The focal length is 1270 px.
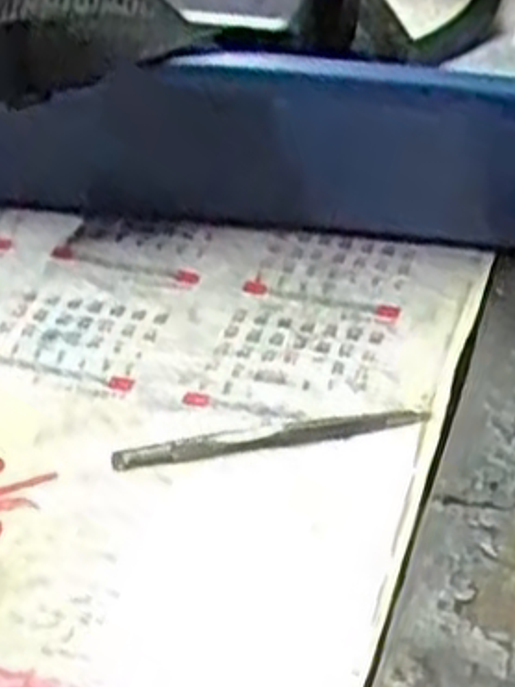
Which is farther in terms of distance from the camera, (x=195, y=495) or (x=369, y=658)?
(x=195, y=495)

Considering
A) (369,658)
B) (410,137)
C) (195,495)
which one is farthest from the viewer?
(410,137)

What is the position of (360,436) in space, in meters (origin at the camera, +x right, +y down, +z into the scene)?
(0.035, 0.031, 0.428)

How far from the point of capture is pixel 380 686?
35.1cm

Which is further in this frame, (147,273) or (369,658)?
(147,273)

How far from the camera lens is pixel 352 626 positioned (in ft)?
1.209

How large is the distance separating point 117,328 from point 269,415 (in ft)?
0.250

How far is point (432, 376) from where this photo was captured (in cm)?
45.2

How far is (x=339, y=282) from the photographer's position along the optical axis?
1.650 feet

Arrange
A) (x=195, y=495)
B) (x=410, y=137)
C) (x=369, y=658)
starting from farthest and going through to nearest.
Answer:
(x=410, y=137)
(x=195, y=495)
(x=369, y=658)

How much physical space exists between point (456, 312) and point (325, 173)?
0.077 meters

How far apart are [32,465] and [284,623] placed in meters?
0.106

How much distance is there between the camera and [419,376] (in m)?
0.451

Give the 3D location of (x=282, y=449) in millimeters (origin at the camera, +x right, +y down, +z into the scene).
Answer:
(8, 36, 424)

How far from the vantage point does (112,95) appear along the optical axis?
49.4 cm

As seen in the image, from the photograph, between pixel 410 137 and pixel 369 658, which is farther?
pixel 410 137

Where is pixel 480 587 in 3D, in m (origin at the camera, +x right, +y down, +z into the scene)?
(0.068, 0.074, 0.378)

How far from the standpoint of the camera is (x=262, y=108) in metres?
0.496

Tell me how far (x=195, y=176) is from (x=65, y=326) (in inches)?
3.29

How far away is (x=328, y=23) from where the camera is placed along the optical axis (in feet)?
2.081

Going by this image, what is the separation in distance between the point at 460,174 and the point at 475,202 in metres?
0.015

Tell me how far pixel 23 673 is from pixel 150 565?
0.051m

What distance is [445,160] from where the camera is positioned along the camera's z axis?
50.0 centimetres
